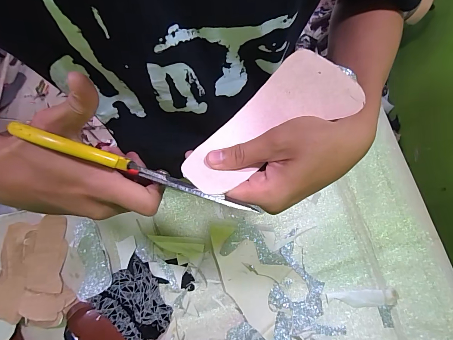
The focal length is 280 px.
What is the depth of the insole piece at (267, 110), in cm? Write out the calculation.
Edges: (181, 171), (343, 72)
Real size: about 16.1 cm
Size in pixels = sqrt((343 - 181)^2 + (171 - 72)^2) = 190 px
Distance = focal length * real size / size in pixels = 280 * 16.1 / 190 = 23.7 cm
